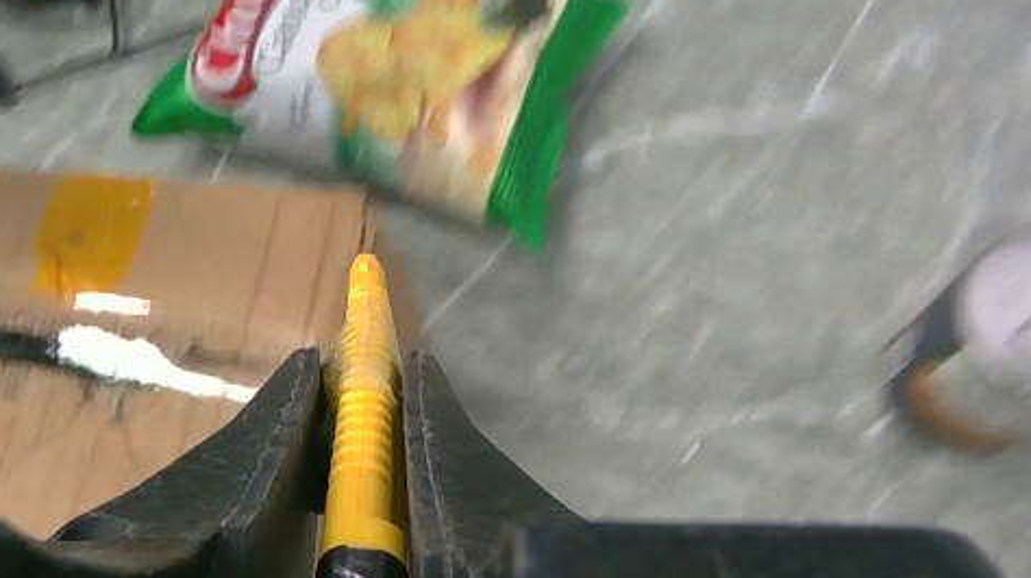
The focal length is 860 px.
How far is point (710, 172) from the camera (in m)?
0.505
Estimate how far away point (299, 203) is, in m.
0.343
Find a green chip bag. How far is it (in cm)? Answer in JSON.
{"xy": [416, 77], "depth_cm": 47.2}
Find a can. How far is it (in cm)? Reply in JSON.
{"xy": [982, 381], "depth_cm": 34.4}
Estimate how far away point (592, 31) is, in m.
0.507
